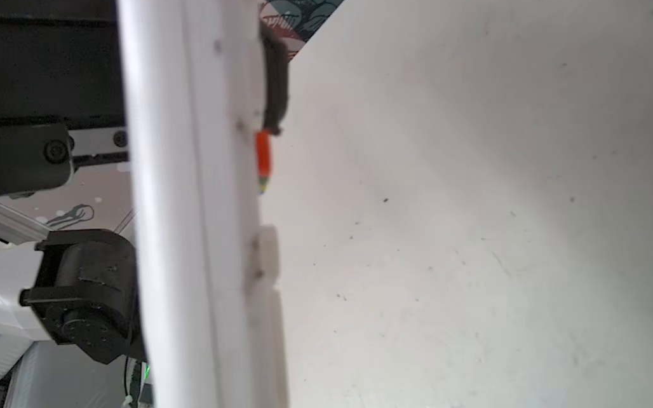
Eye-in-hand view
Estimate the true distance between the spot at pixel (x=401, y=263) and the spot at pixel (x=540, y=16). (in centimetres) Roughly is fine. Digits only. 17
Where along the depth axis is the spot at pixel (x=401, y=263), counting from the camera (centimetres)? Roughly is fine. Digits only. 29
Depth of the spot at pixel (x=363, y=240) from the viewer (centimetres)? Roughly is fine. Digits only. 32
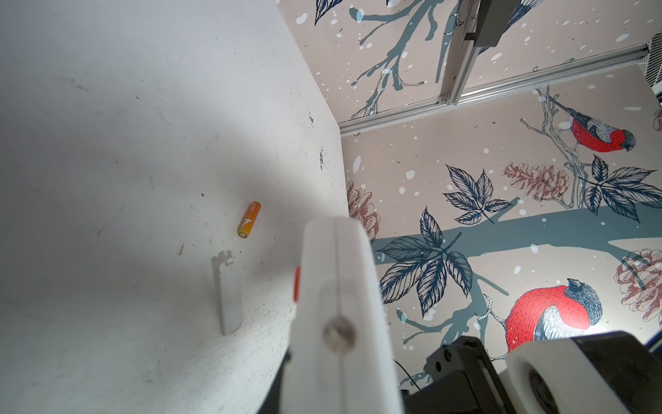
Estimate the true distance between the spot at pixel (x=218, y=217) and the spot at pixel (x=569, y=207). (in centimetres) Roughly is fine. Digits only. 93
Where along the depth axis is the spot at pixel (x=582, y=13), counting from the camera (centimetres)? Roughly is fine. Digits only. 58
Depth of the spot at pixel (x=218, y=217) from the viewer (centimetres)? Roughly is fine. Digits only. 21
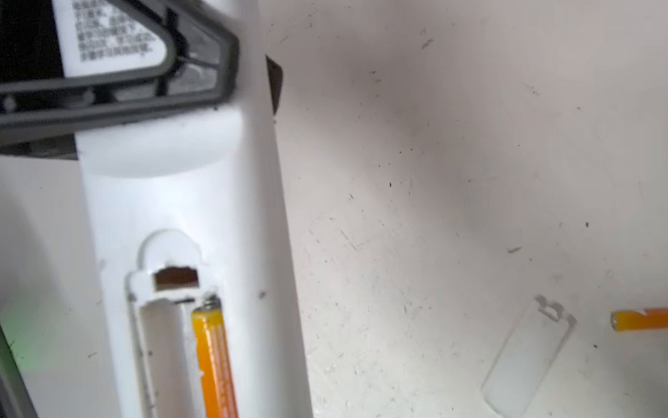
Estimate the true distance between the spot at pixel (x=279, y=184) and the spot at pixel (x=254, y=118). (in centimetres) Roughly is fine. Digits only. 2
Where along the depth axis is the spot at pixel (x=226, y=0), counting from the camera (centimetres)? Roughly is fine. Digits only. 11
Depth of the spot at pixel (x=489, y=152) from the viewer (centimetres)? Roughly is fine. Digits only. 27
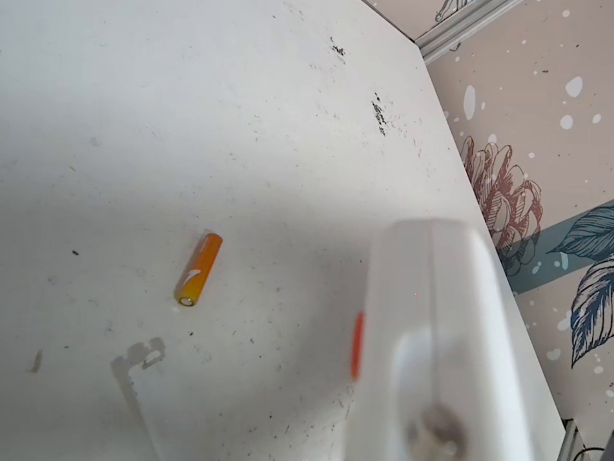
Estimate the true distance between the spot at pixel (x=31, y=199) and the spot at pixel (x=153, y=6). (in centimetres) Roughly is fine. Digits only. 17
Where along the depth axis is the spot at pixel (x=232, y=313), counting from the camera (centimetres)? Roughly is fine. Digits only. 29
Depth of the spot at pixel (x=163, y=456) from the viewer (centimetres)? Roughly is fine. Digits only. 23
